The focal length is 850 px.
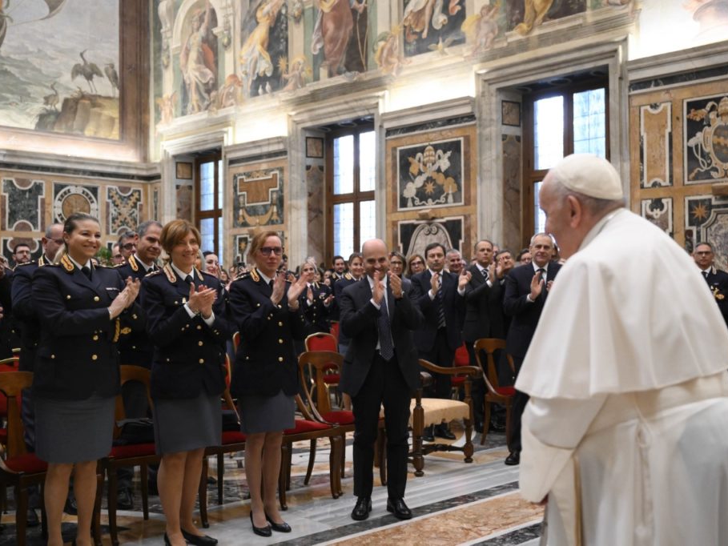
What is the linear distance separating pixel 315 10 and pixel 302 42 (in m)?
0.67

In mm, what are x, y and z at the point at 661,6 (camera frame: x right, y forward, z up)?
(4129, 11783, 3711)

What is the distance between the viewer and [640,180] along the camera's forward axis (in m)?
11.9

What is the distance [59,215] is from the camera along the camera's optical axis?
1976cm

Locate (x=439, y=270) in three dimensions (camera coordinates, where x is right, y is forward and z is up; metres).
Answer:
(0.83, 9.31, 0.03)

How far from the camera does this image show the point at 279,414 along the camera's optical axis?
542cm

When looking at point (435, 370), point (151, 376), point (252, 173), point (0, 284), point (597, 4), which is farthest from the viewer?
point (252, 173)

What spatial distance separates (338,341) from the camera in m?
9.74

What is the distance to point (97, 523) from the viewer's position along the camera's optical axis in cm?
499

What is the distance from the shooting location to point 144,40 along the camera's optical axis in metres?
21.1

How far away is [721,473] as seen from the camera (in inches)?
95.8

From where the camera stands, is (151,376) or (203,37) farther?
(203,37)

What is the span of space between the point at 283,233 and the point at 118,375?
42.3 feet

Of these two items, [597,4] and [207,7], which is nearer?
[597,4]

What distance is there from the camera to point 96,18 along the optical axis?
20.6 metres

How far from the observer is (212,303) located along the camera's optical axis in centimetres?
499

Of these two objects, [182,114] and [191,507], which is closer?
[191,507]

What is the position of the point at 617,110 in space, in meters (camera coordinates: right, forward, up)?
(3.63, 12.16, 2.34)

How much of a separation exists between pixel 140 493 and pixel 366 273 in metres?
2.54

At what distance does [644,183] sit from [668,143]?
627mm

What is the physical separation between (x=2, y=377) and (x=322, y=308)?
5120 mm

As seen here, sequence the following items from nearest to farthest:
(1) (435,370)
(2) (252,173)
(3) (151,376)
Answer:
(3) (151,376), (1) (435,370), (2) (252,173)

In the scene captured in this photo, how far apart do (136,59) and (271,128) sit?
537 cm
